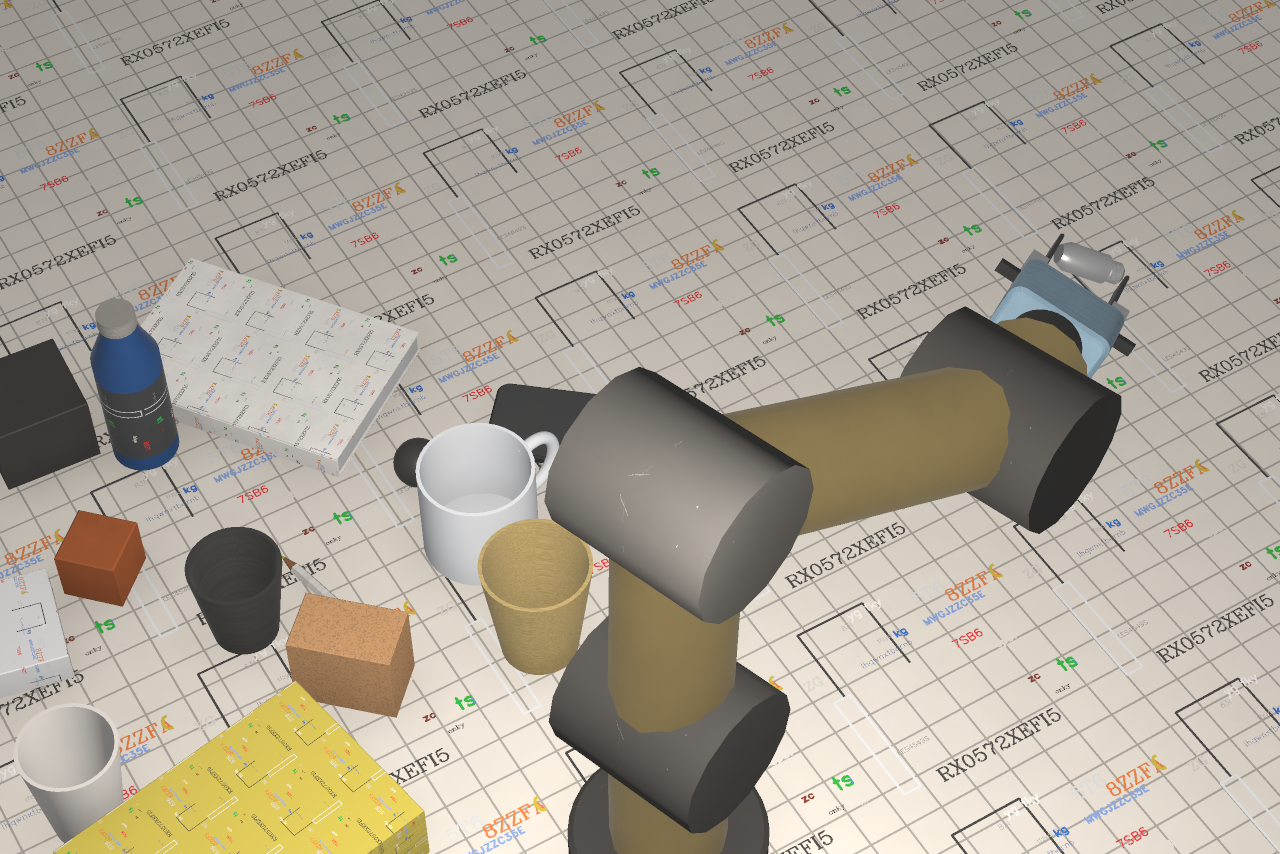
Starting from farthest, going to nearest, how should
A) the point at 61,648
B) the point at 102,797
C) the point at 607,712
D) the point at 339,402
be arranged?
the point at 339,402 > the point at 61,648 > the point at 102,797 > the point at 607,712

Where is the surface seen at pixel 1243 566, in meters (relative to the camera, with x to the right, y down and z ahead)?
(0.469, 0.108, 2.009)

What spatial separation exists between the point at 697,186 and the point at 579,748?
712 millimetres

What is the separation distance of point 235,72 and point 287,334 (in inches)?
13.80

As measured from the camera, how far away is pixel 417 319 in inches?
85.64

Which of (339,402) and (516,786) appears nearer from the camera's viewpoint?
(516,786)

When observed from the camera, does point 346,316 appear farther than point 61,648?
Yes

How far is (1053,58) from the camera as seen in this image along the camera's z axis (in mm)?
2378

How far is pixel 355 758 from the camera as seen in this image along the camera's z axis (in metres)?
1.83

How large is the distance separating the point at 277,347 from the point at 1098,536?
0.68 meters

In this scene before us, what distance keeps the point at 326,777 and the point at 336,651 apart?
0.10m

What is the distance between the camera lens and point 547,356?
2149 millimetres

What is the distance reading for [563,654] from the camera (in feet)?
6.33

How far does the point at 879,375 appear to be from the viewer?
213.4 cm

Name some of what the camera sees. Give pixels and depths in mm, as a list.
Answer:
- bottle (132,389): 1997 mm

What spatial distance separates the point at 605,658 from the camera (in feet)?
5.51

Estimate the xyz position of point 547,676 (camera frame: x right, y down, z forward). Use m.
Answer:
(-0.070, 0.188, 1.945)

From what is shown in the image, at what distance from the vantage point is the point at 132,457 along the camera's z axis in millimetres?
2060
